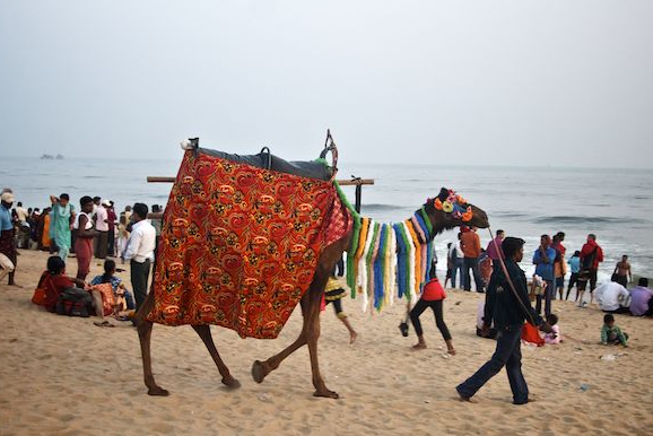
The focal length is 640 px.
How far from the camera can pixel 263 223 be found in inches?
258

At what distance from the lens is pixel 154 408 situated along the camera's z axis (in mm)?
6107

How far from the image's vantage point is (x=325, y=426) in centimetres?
601

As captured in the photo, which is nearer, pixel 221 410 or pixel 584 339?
pixel 221 410

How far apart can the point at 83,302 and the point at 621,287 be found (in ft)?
41.2

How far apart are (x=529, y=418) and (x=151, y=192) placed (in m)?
73.1

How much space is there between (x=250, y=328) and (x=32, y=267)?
12078 millimetres

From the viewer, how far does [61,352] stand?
8045 mm

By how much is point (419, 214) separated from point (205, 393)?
10.2 feet

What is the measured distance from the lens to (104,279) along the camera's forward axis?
36.3 feet

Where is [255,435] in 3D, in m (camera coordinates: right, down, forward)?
(-0.63, 1.95, 5.67)

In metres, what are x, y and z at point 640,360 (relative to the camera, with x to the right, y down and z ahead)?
(5.09, 2.32, 10.31)

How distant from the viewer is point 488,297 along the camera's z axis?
7.30 meters

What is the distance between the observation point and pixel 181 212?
644cm

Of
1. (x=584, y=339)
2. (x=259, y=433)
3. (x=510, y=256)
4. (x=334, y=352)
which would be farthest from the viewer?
(x=584, y=339)

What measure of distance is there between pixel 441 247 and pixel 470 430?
86.8 feet

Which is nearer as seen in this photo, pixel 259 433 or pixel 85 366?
pixel 259 433

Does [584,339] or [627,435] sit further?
[584,339]

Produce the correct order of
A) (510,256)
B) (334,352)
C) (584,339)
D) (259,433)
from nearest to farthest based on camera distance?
(259,433) → (510,256) → (334,352) → (584,339)

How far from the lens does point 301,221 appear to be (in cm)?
670

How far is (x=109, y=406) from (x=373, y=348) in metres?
4.99

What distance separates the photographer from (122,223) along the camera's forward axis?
22160 millimetres

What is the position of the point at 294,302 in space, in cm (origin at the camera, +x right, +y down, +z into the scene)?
(-34, 88, 668)
